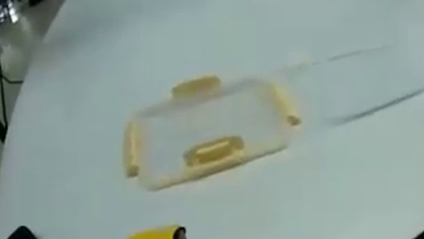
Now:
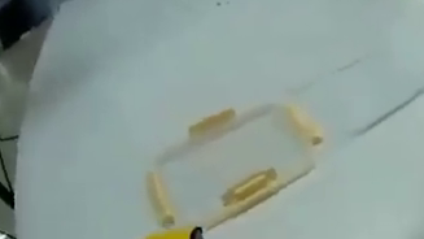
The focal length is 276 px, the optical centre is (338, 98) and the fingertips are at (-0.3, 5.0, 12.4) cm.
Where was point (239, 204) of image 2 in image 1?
[201, 167]
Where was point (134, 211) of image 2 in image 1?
[108, 159]
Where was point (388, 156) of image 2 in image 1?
[368, 149]
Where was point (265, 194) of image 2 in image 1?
[230, 162]
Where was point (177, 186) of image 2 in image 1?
[151, 140]
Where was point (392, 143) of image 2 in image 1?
[375, 137]
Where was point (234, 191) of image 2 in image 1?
[195, 151]
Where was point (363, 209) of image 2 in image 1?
[329, 197]
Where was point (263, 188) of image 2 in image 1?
[229, 156]
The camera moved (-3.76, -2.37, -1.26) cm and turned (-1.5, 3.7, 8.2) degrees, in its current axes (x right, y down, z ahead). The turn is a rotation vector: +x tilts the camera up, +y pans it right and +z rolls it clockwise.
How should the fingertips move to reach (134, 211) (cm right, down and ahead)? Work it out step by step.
Same point in image 1: (108, 159)
Lens distortion: too large to triangulate
Depth by eye ≈ 21.8 cm
Right of the camera ≈ -21.9 cm
Down from the camera ≈ 12.1 cm
From the fingertips = (right, down, depth) − fingertips = (-21.9, 12.1, 21.8) − (-0.3, 5.0, 12.4) = (-21.6, 7.1, 9.4) cm
Between the fingers? no
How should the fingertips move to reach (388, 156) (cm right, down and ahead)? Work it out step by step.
Same point in image 1: (368, 149)
Lens distortion: small
Without the rotation = (368, 149) rotated by (1.5, -3.7, -8.2) degrees = (356, 138)
Parallax in x = 356 − 388 = -32 px
Pixels from centre = 356 − 338 = 18 px
Depth = (focal length × move right − pixels from centre × move ahead) ÷ parallax = (276 × (-3.76) − 18 × (-1.26)) ÷ (-32) = (-1037.76 − (-22.68)) ÷ (-32) = -1015.08 ÷ (-32) = 31.7 cm
Right of the camera ≈ 6.0 cm
Down from the camera ≈ 6.8 cm
From the fingertips = (right, down, depth) − fingertips = (6.0, 6.8, 31.7) − (-0.3, 5.0, 12.4) = (6.3, 1.8, 19.3) cm
Between the fingers? no
